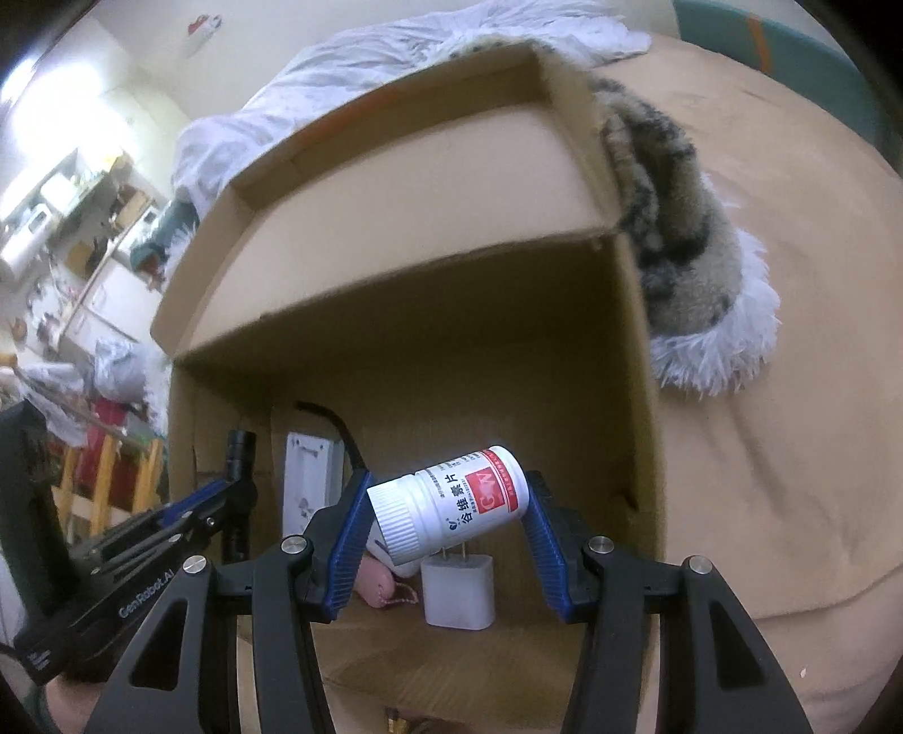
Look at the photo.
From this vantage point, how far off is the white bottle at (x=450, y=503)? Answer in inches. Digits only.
4

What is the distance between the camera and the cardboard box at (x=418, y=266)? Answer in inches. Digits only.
5

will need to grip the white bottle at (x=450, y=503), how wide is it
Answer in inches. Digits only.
1

